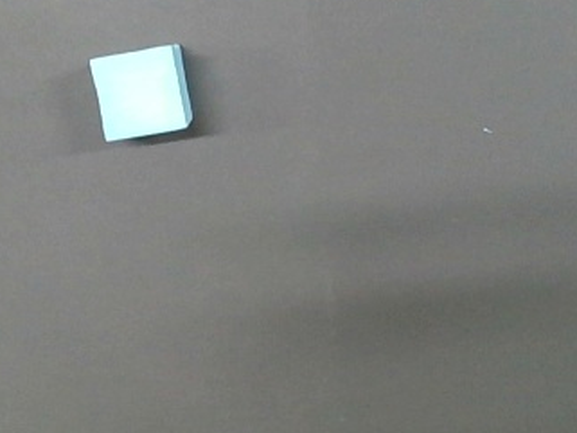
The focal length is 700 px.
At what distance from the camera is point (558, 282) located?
615 mm

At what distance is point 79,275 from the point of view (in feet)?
1.916

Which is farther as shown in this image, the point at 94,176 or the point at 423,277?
the point at 423,277

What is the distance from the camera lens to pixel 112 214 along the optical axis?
0.574 m

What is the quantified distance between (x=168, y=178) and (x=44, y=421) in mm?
252

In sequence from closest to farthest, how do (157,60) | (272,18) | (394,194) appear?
(157,60), (272,18), (394,194)

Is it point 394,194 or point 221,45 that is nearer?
point 221,45

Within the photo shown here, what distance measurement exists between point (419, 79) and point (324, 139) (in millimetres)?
89

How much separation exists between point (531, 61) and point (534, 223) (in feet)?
0.439

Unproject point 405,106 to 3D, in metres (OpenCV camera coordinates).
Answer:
(0.093, -0.088, 0.571)

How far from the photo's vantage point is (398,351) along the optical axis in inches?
24.39

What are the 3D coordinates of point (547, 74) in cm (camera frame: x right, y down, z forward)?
(20.7, -11.3, 57.3)

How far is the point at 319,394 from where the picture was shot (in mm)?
624

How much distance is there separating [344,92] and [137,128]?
0.558ft

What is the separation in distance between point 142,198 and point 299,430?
254mm

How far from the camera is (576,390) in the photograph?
64.0cm

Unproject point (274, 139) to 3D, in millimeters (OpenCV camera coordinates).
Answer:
(-12, -62, 569)

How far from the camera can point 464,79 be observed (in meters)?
0.569

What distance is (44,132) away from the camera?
555mm

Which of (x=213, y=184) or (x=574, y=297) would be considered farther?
(x=574, y=297)

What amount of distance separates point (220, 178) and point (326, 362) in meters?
0.189

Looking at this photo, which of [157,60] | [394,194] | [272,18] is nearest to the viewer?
[157,60]

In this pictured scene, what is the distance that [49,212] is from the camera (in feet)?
1.870
